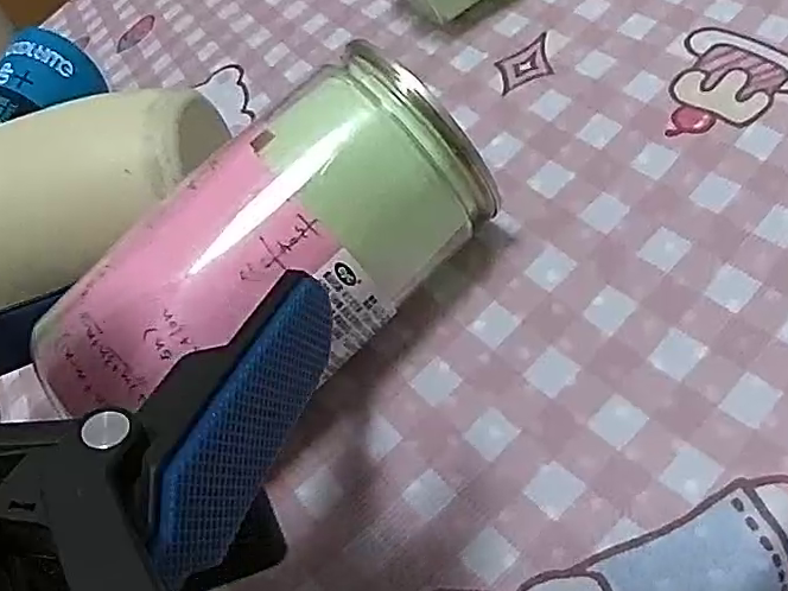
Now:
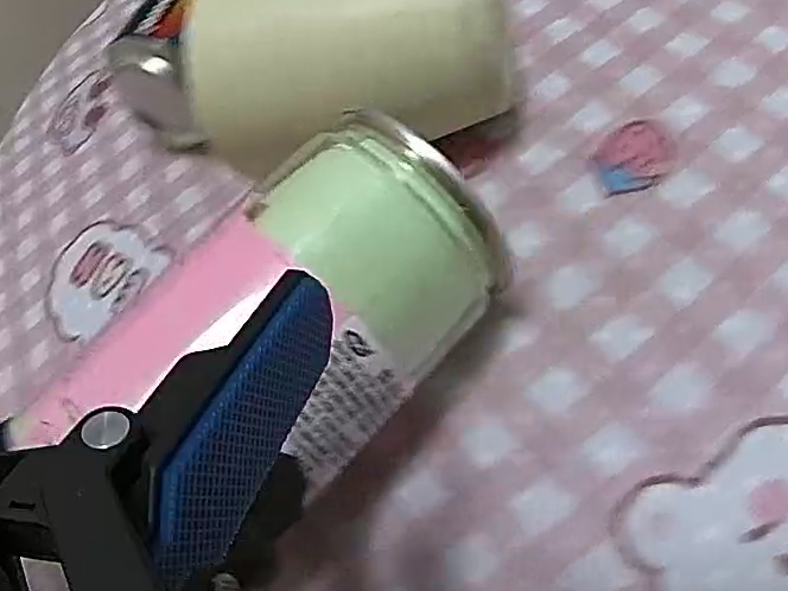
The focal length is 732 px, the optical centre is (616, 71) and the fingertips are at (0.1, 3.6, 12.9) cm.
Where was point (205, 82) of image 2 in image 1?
out of view
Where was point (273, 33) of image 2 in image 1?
[10, 190]
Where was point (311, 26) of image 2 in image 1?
[39, 183]
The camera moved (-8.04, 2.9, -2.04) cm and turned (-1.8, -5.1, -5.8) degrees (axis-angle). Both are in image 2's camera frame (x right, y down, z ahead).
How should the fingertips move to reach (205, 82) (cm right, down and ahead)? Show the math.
Match in image 1: out of view, so can't triangulate
Depth ≈ 21.4 cm
Right of the camera ≈ -13.6 cm
Down from the camera ≈ 0.4 cm
Offset = (right, down, depth) - fingertips = (-13.6, 0.4, 21.4) - (0.1, 3.6, 12.9) = (-13.7, -3.2, 8.5) cm
Is that point where the fingertips would close? no
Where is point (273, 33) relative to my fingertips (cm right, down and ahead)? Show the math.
Match in image 1: (10, 190)
Lens distortion: too large to triangulate
Depth ≈ 21.7 cm
Right of the camera ≈ -11.1 cm
Down from the camera ≈ -1.2 cm
Offset = (right, down, depth) - fingertips = (-11.1, -1.2, 21.7) - (0.1, 3.6, 12.9) = (-11.2, -4.8, 8.8) cm
Is that point where the fingertips would close? no
